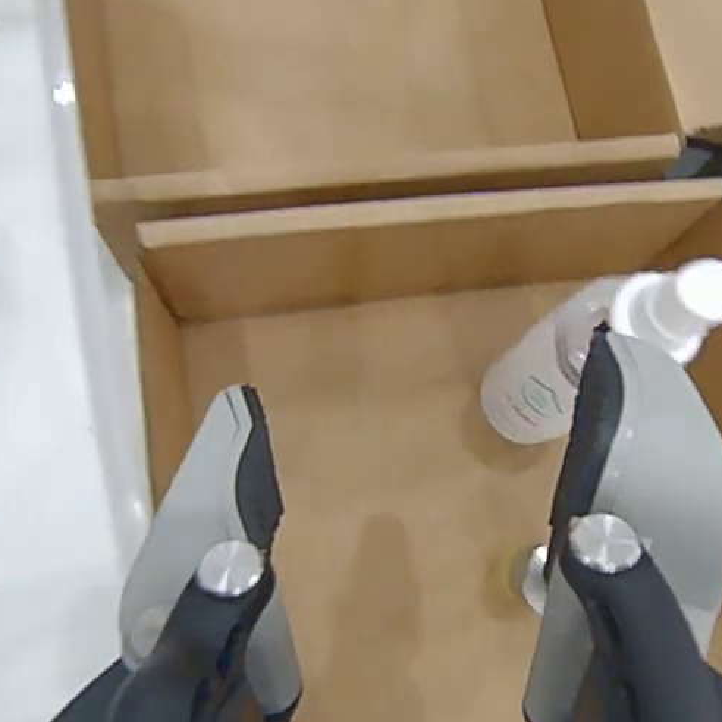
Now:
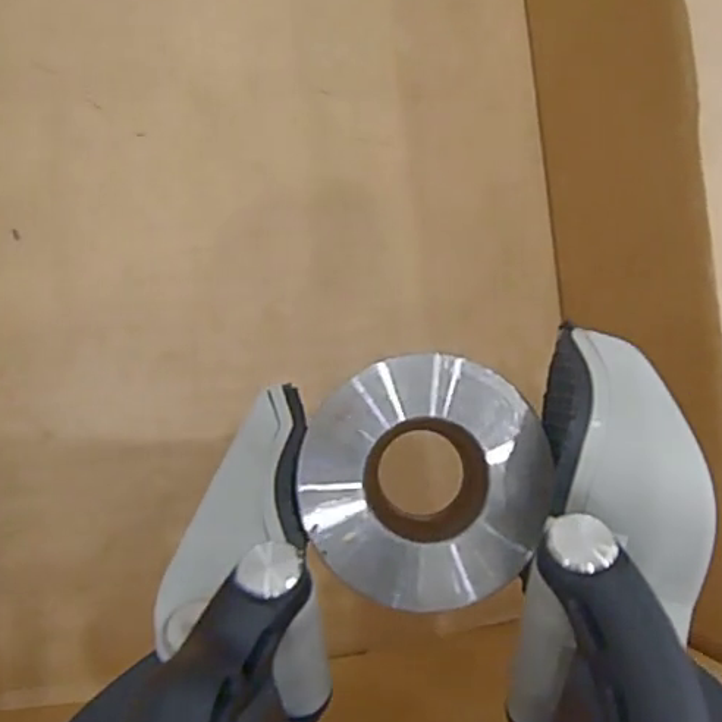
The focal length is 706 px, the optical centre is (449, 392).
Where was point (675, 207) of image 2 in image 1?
out of view
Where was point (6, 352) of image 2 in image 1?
[217, 51]
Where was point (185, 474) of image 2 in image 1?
[324, 120]
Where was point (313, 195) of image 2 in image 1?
out of view
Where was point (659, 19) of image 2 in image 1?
out of view
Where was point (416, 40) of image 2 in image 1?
out of view
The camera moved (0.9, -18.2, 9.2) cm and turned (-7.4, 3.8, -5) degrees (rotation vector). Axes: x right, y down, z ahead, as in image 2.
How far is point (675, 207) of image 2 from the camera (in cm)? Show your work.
Match in image 1: out of view, so can't triangulate
Estimated depth ~ 17.0 cm
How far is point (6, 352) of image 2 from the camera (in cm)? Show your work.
Match in image 1: (217, 51)
Lens distortion: small
With the camera's turn undone = (217, 51) rotated by (7.4, -3.8, 5) degrees = (181, -104)
Disparity in y = -104 - 352 = -456 px
Pixels from centre = -104 - 392 = -496 px
Depth = (focal length * move down - pixels from centre * move ahead) / disparity = (706 * (-18.2) - (-496) * 9.2) / (-456) = (-12849.2 - (-4563.2)) / (-456) = -8286 / (-456) = 18.2 cm
